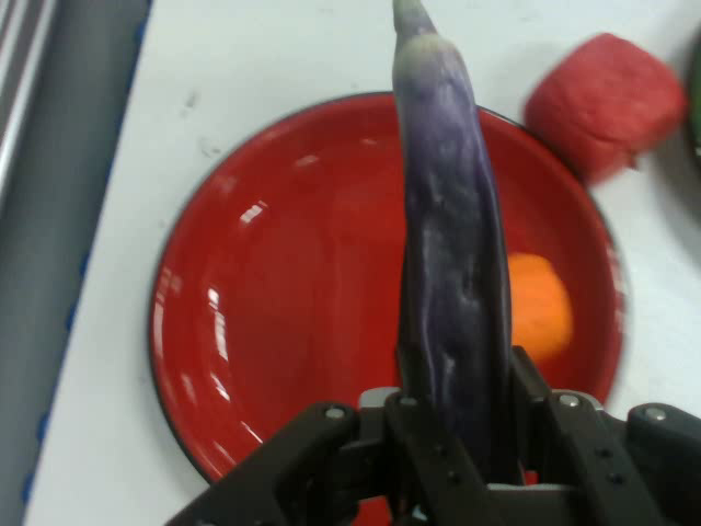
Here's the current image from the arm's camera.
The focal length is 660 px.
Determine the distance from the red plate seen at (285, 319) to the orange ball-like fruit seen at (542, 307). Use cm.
13.2
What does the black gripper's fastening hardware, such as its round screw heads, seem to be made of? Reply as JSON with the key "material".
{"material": "metal"}
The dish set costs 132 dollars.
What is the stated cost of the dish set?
132 dollars
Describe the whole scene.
A black robotic gripper is holding a long purple eggplant above a shiny red dish on a white surface. An orange object sits in the dish, and a red fruit-like object lies just beyond its rim. Part of something dark green shows at the right edge.
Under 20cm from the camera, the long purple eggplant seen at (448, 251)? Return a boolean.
true
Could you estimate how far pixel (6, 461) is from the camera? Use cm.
51.5
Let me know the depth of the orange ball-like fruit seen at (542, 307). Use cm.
31.0
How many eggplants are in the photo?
Just one
